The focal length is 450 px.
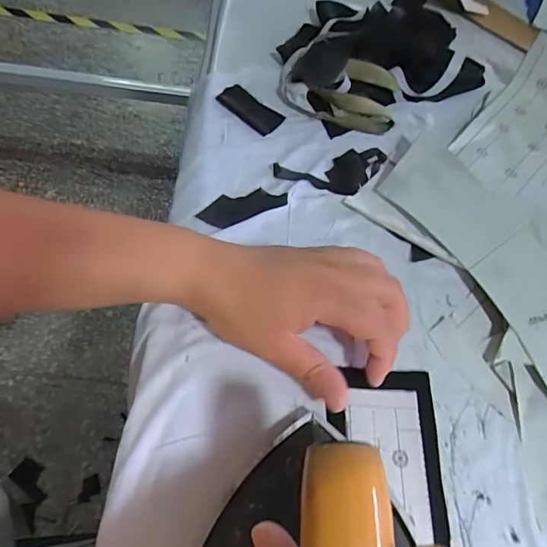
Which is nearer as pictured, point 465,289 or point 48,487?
point 465,289

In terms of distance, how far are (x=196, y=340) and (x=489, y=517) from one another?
0.201m

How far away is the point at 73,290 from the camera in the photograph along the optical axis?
26.1cm

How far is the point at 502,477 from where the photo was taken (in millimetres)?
270

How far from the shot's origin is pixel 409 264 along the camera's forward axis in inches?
13.26

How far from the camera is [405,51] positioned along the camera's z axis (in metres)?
0.404

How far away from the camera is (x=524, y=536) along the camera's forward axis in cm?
25.7

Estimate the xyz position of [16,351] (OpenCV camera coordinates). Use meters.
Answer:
(-0.628, 0.190, 1.106)

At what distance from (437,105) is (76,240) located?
1.104ft

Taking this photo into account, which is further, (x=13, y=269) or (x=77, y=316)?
(x=77, y=316)

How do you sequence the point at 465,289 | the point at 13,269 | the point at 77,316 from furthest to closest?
the point at 77,316, the point at 465,289, the point at 13,269

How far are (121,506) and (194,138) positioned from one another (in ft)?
0.895

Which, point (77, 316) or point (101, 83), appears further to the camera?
point (101, 83)

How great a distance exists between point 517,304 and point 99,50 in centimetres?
183.4

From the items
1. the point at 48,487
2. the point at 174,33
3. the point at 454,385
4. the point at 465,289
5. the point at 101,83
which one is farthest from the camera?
the point at 174,33

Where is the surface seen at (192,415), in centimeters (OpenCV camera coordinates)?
(-4.8, 8.5, 27.1)

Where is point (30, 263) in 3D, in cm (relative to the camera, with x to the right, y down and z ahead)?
(-13.2, -0.5, 24.7)

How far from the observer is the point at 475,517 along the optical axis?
26.0 cm

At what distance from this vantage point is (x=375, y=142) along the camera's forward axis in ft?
1.279

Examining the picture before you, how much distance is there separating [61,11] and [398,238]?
2.066 meters

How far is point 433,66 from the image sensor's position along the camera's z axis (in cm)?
41.5

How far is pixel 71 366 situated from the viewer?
1089 mm

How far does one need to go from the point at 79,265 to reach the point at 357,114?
26.2 cm
